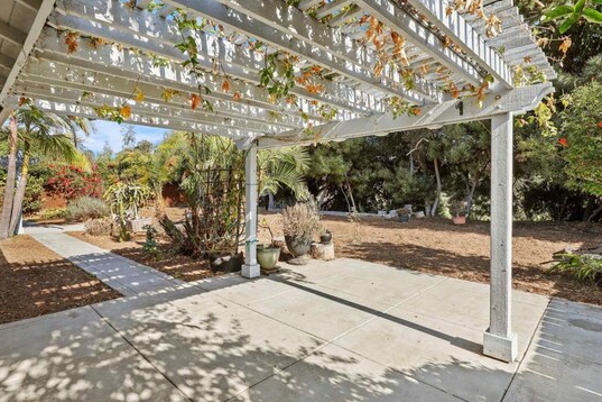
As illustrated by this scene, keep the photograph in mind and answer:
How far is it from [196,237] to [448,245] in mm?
6192

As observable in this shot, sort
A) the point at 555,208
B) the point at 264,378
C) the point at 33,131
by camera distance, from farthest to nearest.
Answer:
1. the point at 555,208
2. the point at 33,131
3. the point at 264,378

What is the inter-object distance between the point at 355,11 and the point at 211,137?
212 inches

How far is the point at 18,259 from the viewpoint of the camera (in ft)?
20.7

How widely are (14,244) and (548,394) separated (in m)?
10.5

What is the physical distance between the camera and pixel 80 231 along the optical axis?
33.4ft

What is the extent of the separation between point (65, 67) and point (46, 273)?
165 inches

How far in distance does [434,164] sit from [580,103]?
7872 millimetres

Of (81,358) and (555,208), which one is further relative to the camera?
(555,208)

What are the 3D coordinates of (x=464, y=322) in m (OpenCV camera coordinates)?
(1.87, 1.39, 3.94)

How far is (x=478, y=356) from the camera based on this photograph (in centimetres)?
320

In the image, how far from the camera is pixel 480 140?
11.8 m

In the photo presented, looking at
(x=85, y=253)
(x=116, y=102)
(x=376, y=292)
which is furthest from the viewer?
(x=85, y=253)

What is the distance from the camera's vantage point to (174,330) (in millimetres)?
3452

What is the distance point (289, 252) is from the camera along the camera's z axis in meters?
7.18

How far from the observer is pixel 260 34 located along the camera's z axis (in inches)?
87.2

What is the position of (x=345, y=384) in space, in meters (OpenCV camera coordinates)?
(0.35, 1.45, 2.66)

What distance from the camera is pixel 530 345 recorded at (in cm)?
345

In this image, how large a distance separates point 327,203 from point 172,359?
15.8 m

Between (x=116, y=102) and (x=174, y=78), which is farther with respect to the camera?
(x=116, y=102)

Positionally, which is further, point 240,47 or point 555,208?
point 555,208

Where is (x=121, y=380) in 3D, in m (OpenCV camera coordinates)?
(-1.42, 1.41, 2.55)

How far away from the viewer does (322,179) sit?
56.4 feet
